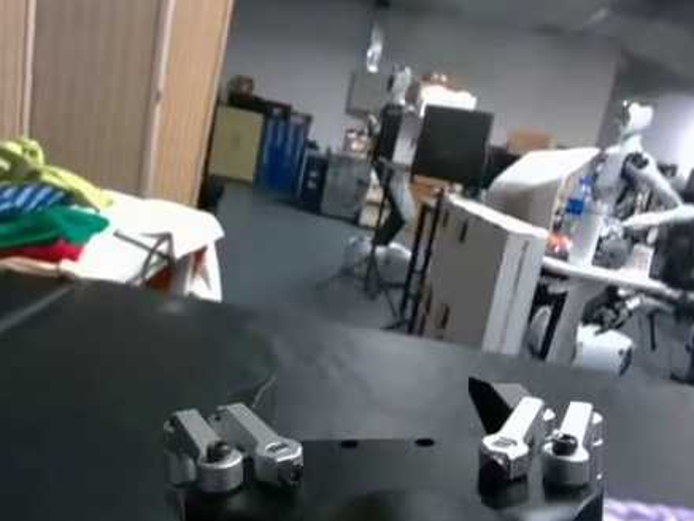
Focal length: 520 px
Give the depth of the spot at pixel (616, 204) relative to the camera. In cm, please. About 289.7 cm from the camera.
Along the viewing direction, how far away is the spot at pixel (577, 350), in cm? 279.4 cm from the camera.
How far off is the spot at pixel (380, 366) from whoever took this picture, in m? Roughly 0.586 m.
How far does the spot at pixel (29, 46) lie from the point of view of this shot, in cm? Its depth is about 197.3 cm.
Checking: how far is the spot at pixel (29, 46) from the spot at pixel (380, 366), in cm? It comes to 207.2 cm.
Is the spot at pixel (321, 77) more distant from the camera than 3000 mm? Yes.
